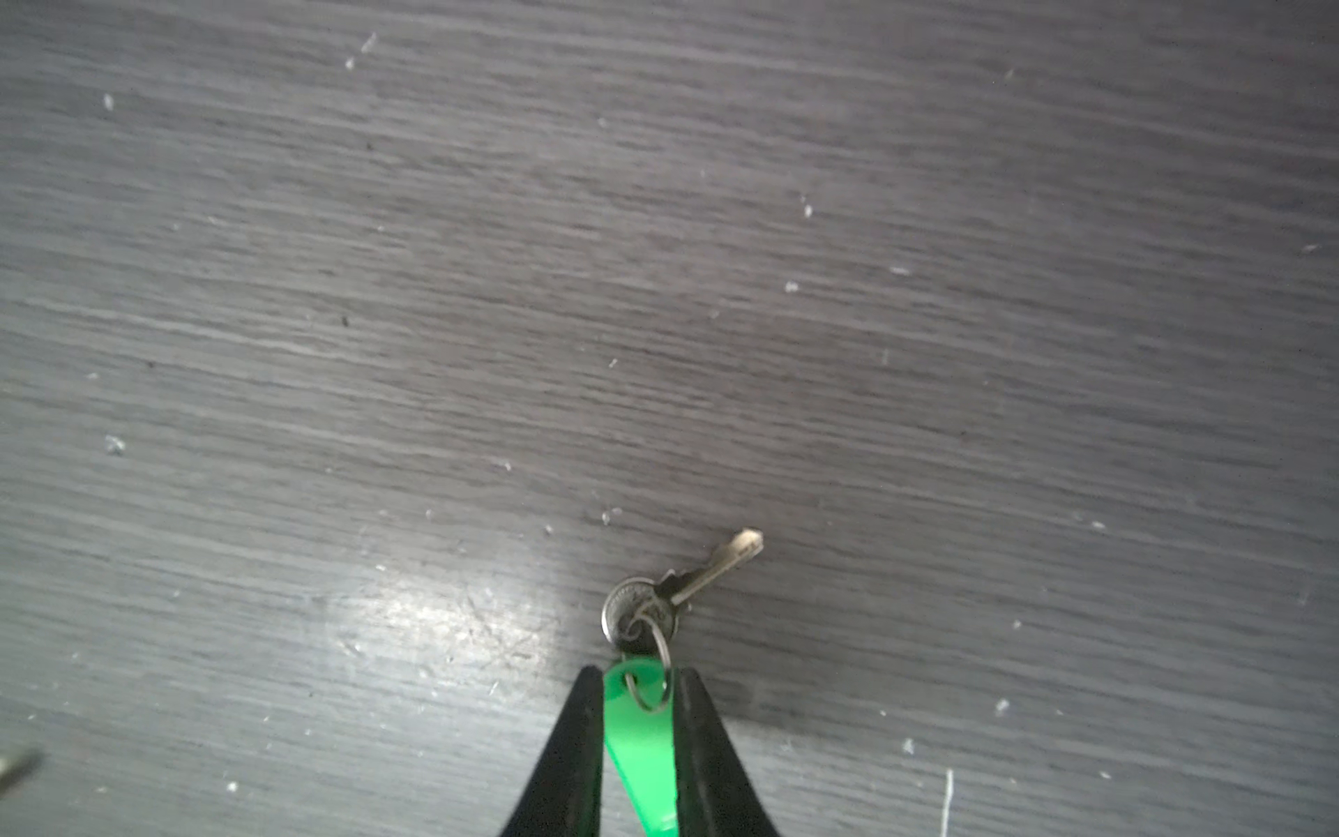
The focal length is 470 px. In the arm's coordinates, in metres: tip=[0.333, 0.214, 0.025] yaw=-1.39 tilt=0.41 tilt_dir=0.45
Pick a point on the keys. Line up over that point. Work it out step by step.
Keys: at (632, 607)
Where the gripper would land: (638, 672)
Error right in the image ~ -0.001 m
Error up in the image ~ 0.010 m
Image right, in the arm's axes = (cos(yaw), sin(yaw)) = (cos(-1.39), sin(-1.39)) = (0.180, -0.984)
Image up, in the arm's axes = (-sin(yaw), cos(yaw)) = (0.984, 0.180)
Move = error right * image right + error up * image up = -0.001 * (0.180, -0.984) + 0.010 * (0.984, 0.180) = (0.010, 0.003) m
Target = tip + move = (0.333, 0.214) + (0.010, 0.003) = (0.343, 0.217) m
Length of the move = sqrt(0.010**2 + 0.003**2) = 0.010 m
Lined up to begin with (within 0.02 m)? 0.010 < 0.02, so yes
